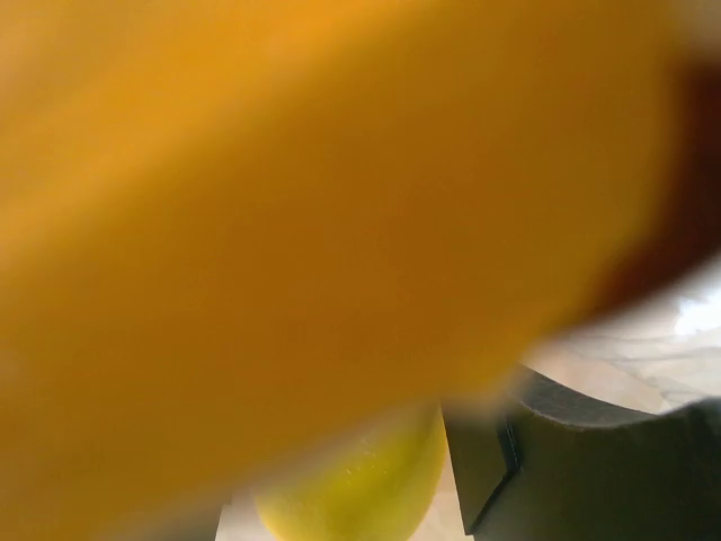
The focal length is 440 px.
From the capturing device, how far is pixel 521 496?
6.8 cm

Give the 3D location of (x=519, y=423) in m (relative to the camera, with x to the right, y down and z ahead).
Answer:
(0.024, 0.023, 0.069)

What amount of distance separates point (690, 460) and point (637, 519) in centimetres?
1.2

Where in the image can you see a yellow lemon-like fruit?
(361,485)

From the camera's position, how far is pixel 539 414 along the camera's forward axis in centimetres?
6.6

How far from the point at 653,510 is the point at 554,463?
0.047 ft

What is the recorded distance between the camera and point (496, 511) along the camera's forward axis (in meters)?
0.081

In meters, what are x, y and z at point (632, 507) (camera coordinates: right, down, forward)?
(0.028, 0.024, 0.045)

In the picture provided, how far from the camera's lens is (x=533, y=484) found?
0.063 metres

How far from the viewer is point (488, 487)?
0.277ft

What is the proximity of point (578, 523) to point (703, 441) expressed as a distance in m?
0.028

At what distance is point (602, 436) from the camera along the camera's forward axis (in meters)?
0.045

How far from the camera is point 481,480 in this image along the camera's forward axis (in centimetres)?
8.9

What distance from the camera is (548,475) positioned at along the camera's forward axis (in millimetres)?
59
